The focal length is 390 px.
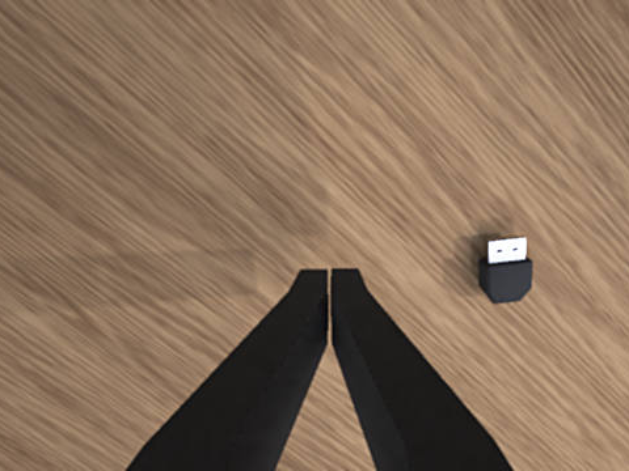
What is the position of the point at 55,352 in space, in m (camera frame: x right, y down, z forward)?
(-0.112, 0.051, 0.176)

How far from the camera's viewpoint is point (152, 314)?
169 mm

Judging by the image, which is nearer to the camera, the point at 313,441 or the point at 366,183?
the point at 366,183

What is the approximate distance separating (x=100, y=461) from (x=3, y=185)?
133 millimetres

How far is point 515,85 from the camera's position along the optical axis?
13.6 centimetres

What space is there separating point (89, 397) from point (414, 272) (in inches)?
6.13

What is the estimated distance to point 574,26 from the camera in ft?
0.425

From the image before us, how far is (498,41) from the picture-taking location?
132 mm

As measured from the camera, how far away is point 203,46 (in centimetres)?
13.8

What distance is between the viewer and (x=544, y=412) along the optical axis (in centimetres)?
17.4

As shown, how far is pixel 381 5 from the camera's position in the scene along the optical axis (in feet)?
0.431

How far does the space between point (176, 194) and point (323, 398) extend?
0.110 meters

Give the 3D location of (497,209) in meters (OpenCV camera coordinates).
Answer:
(0.073, -0.010, 0.149)

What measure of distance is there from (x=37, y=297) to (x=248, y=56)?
0.131 meters

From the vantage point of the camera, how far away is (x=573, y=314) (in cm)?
16.0

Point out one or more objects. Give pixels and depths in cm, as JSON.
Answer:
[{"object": "plug", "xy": [505, 270], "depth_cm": 14.5}]
